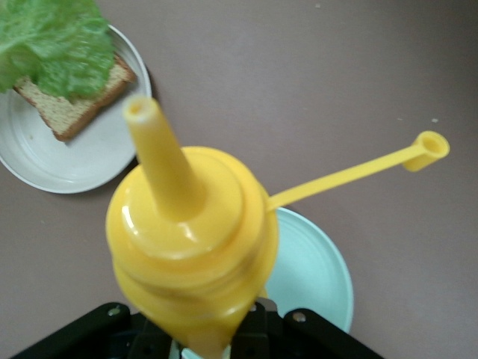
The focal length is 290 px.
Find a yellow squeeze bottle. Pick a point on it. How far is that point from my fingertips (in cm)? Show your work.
Where the fingertips would meet: pixel (221, 286), depth ≈ 16.4 cm
Yellow squeeze bottle: pixel (191, 227), depth ≈ 7.7 cm
Ahead = object depth − fingertip depth = 7.7 − 16.4 = -8.7 cm
Right of the fingertips ≈ -0.2 cm
Down from the fingertips ≈ -4.7 cm
Distance = √(ahead² + right² + down²) = √((-8.7)² + (-0.2)² + (-4.7)²) = 9.9 cm
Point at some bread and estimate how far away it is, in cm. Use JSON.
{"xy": [67, 117], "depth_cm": 31.9}
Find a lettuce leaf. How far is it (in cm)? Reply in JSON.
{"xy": [55, 41], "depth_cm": 28.4}
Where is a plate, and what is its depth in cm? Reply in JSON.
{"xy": [80, 164], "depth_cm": 33.8}
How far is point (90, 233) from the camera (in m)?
0.343
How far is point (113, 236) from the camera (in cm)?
8.0
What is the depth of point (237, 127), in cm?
32.7
